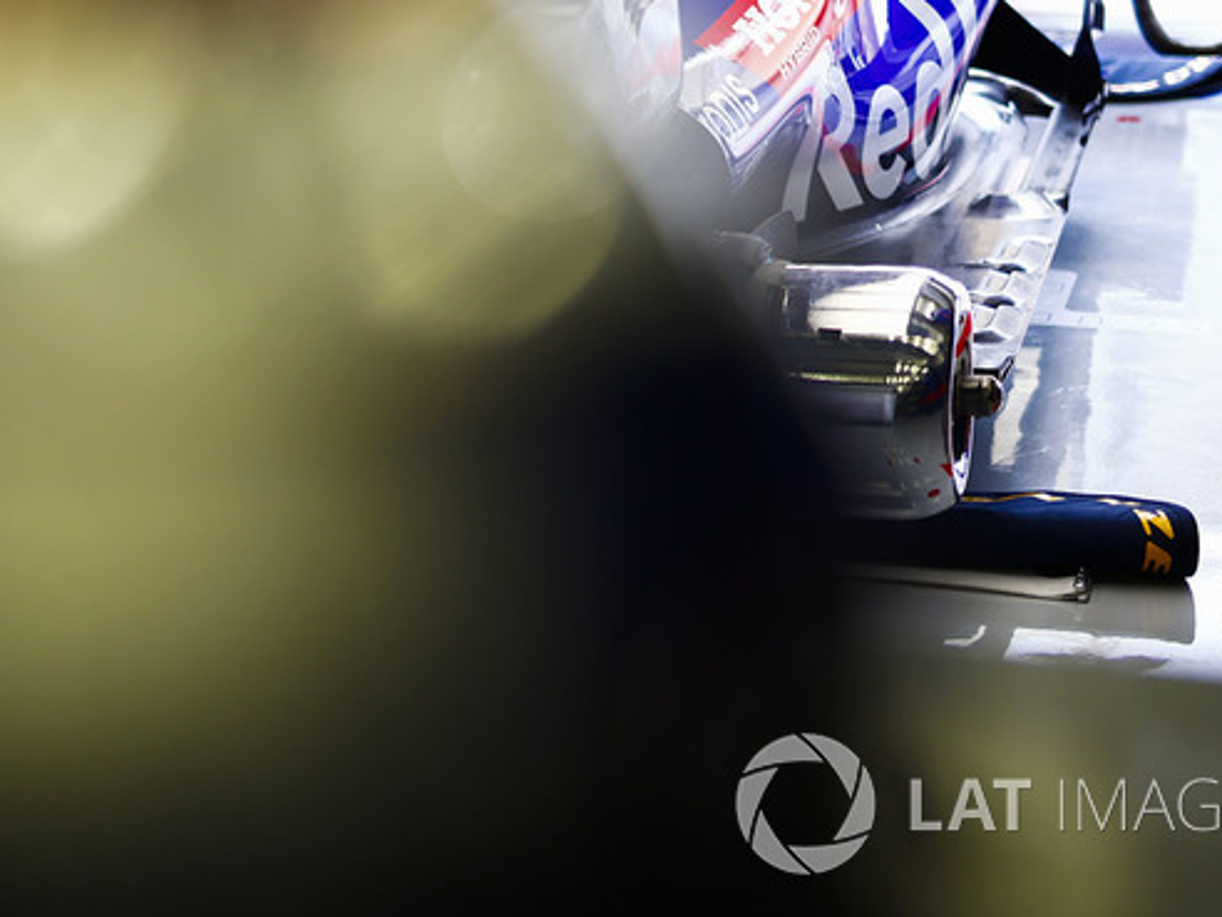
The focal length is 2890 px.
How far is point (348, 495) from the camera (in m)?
2.369
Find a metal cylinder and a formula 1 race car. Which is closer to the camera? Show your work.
Metal cylinder: at (882, 378), depth ≈ 355.4 cm
Formula 1 race car: at (810, 31), depth ≈ 475.9 cm
Comparison: 355.4 < 475.9
Closer: metal cylinder
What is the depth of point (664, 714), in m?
2.452
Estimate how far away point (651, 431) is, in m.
2.456
